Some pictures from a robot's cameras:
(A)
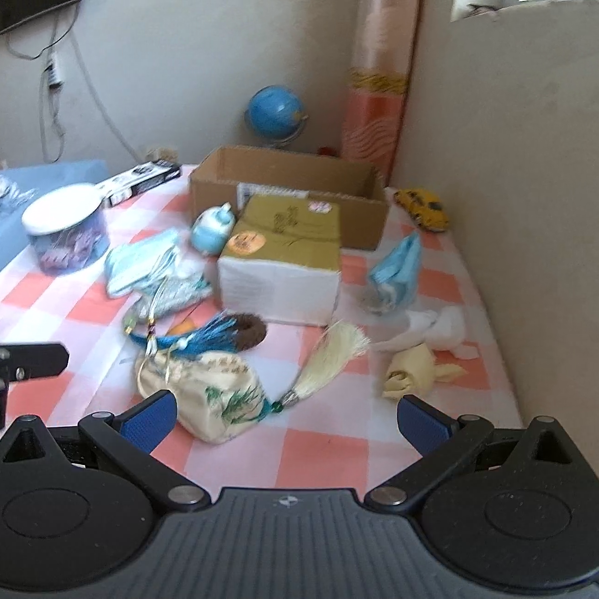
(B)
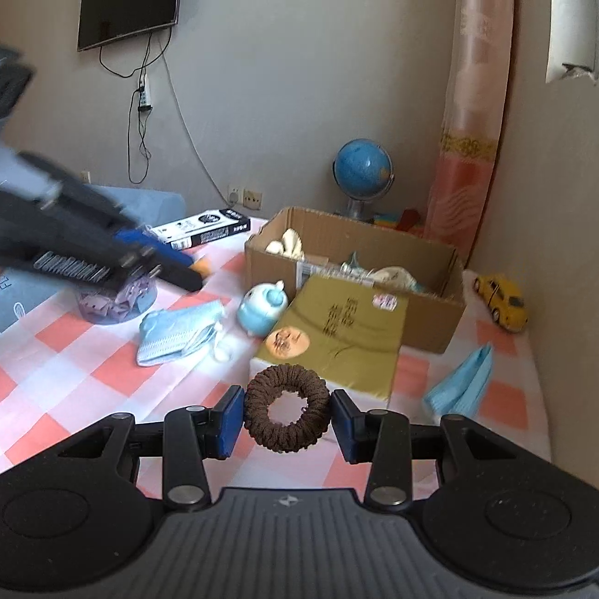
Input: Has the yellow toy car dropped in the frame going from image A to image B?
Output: Yes
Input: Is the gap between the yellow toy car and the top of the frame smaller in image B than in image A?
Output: No
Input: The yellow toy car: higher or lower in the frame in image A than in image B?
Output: Higher
